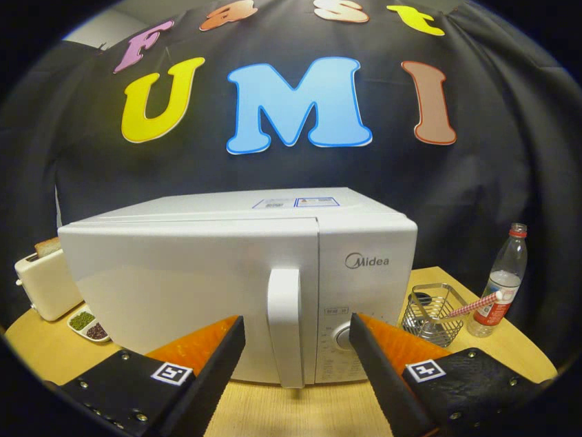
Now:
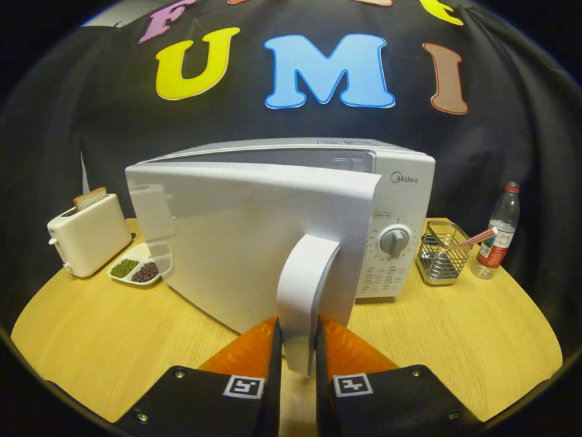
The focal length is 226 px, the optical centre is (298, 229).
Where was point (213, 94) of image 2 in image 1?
[175, 136]
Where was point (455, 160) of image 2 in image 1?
[445, 200]
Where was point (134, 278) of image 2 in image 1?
[89, 333]
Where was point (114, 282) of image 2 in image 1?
[73, 333]
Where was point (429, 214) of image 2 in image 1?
[415, 265]
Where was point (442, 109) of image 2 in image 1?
[427, 141]
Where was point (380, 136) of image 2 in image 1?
[358, 181]
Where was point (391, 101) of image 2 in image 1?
[367, 137]
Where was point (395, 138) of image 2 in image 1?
[376, 181]
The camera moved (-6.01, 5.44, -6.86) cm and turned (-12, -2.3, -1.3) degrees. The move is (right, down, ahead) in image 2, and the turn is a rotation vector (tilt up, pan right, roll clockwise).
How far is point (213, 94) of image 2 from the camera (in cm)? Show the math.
In image 1: (175, 136)
Lens distortion: too large to triangulate
Depth by eye ≈ 51.3 cm
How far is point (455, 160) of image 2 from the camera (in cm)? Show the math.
In image 1: (445, 200)
Lens distortion: too large to triangulate
Depth by eye ≈ 52.2 cm
